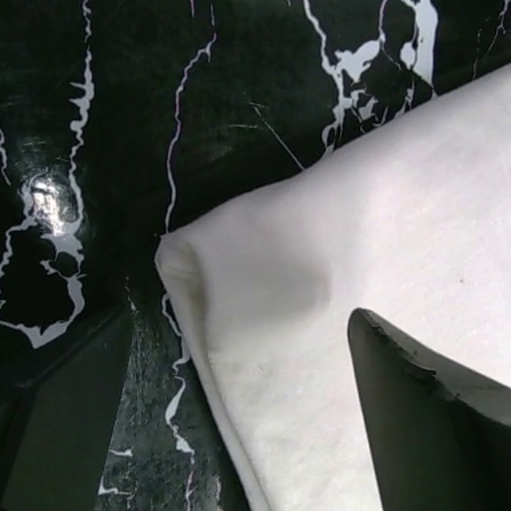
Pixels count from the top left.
[request] How much reach is still needed along the approach axis to get level with the creased cloth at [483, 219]?
A) 10 cm B) 2 cm C) 5 cm
[reply] C)
[request] I need to line up with the creased cloth. How far sideways?
A) left 9 cm B) right 9 cm
[reply] B)
